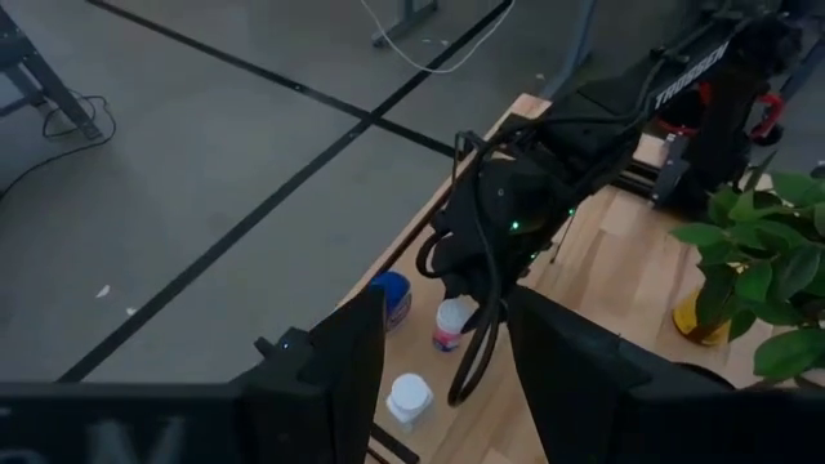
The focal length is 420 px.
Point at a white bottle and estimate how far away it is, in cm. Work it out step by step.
Pixel: (410, 395)
Edge pixels: (394, 417), (422, 378)
Span in pixels = √((422 − 394)² + (417 − 378)²) = 48 px
True span ≈ 4.9 cm
Distance from the camera = focal length × true span / span in pixels = 420 × 4.9 / 48 = 42.9 cm
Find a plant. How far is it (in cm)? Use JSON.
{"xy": [761, 242], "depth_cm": 26.8}
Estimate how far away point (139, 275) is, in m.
1.69
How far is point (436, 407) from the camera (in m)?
0.51
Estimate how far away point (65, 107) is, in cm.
218.8
